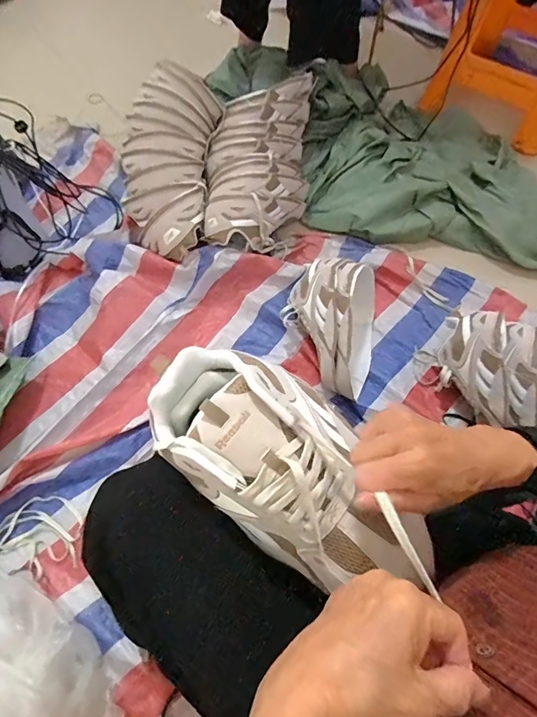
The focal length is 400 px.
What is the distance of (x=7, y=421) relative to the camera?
720 millimetres

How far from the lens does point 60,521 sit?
67.0 centimetres

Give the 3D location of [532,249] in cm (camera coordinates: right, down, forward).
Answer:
(59.1, -24.5, 89.8)

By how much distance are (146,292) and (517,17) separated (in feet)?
3.929

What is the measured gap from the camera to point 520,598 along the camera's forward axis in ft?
0.939

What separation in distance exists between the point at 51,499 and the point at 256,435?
1.782 feet

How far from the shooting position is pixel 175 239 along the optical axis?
2.752ft

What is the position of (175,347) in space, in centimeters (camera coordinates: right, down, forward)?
(-19.3, -2.3, 82.4)

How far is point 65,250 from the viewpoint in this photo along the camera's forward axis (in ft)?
2.911

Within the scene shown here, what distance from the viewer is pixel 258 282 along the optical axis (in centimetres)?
86.9

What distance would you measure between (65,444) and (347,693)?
0.645 m

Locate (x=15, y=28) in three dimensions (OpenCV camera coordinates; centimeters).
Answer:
(-90.1, -117.1, 142.2)

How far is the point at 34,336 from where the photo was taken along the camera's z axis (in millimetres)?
819

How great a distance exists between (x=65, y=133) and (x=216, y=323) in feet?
2.381

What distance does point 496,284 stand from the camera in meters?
0.911

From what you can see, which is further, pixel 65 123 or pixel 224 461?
pixel 65 123

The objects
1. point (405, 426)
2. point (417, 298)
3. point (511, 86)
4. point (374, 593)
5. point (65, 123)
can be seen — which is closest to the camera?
point (374, 593)

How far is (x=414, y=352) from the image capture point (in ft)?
2.694

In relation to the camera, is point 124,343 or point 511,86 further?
point 511,86

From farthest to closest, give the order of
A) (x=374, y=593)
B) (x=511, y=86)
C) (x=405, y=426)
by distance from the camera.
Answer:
1. (x=511, y=86)
2. (x=405, y=426)
3. (x=374, y=593)

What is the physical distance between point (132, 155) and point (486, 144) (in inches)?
38.30

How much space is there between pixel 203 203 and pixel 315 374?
0.443 metres
